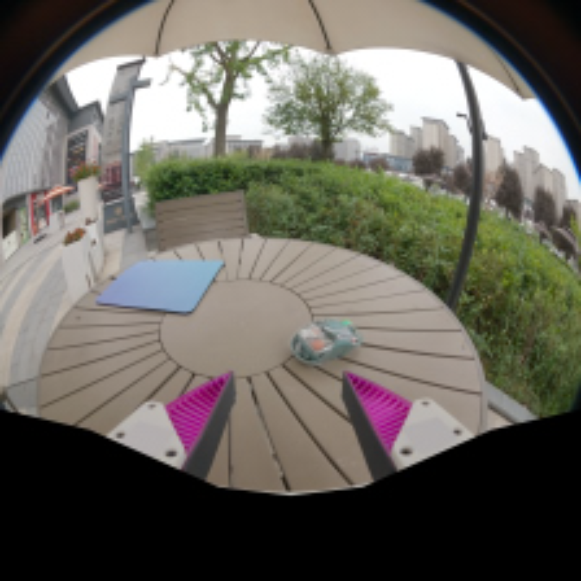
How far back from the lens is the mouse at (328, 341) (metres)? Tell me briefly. It's roughly 0.279 meters from the lens.
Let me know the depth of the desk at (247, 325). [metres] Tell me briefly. Close to 0.333 meters.
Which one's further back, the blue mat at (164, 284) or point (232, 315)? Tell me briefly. The blue mat at (164, 284) is further.
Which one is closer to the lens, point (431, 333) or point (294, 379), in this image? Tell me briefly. Should be point (294, 379).
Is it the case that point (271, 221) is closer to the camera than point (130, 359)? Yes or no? No.
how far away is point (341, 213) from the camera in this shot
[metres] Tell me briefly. 2.096 meters, roughly.
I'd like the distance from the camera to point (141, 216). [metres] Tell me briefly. I'd say 3.231 meters.
